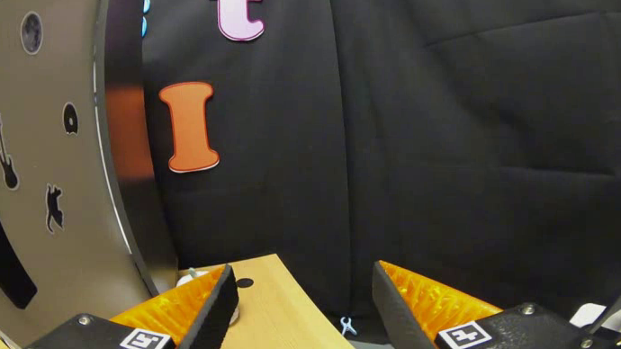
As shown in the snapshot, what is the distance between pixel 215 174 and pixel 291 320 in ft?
1.906

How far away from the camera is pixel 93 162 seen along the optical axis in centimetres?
33.4

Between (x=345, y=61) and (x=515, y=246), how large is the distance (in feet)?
3.034

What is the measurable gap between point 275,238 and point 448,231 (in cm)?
61.9

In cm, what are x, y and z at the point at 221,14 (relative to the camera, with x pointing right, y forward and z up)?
(-30.8, 82.6, 61.9)

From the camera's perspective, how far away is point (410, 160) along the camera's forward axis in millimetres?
861

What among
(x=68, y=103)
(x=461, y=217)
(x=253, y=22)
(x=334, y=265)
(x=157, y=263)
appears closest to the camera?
(x=68, y=103)

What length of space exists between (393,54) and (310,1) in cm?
43.7

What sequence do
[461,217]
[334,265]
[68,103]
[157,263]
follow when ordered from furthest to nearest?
[334,265]
[461,217]
[157,263]
[68,103]

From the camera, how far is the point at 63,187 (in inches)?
9.16

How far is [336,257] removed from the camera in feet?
3.943

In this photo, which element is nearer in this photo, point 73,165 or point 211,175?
point 73,165

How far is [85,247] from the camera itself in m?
0.258

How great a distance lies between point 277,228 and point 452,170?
65.6cm

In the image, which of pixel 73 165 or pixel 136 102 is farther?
pixel 136 102

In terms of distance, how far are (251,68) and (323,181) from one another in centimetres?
53.7

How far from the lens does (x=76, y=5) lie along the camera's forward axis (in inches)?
8.58

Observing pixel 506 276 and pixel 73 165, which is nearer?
pixel 73 165

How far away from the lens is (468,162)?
0.677m

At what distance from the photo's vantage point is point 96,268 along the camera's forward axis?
27.4 centimetres

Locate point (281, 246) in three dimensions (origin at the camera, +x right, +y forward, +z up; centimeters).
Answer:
(-11.0, 109.2, -31.7)

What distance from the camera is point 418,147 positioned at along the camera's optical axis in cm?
82.8

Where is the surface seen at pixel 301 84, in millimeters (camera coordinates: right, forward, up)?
(-33, 993, 367)
